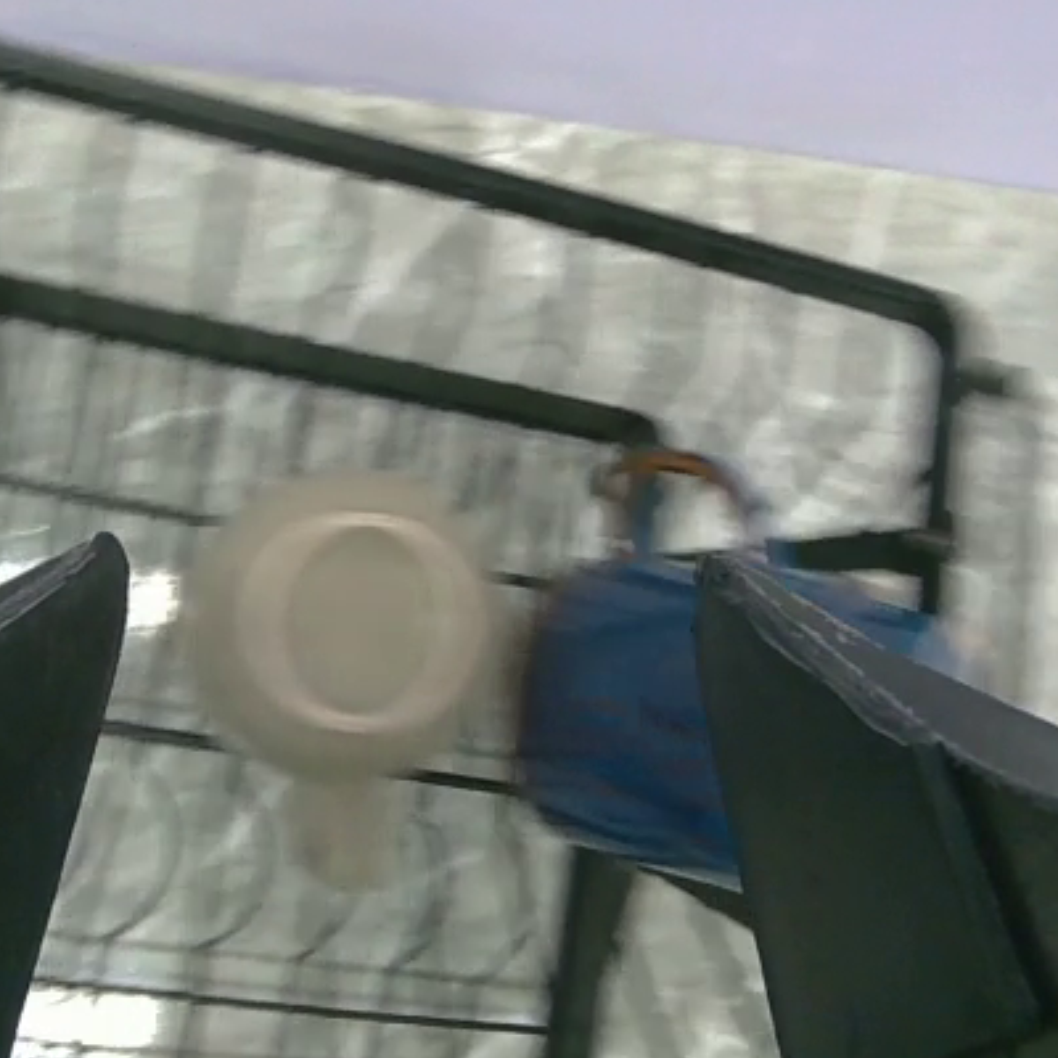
What's the spatial distance between the object seen at (625, 707) and the small beige mug seen at (342, 641), in centimetres? 5.6 cm.
Does the small beige mug seen at (342, 641) have a width larger than 2.9 cm? Reply YES or NO. YES.
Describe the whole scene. A dark rack stands on a shiny, crinkled silvery surface, with a pale lavender area at the top. A beige mug-like item and a blue object with an orange-brown edged loop are at the rack, both blurred. Two dark gripper fingers reach in from the left and right.
distance from camera to the small beige mug seen at (342, 641), in centimetres? 18.5 cm.
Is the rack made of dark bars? Yes, the rack has dark bars.
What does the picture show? A blurry close view, between two dark gripper fingers, of a beige mug-like item and a blue object at a dark rack on a silvery surface.
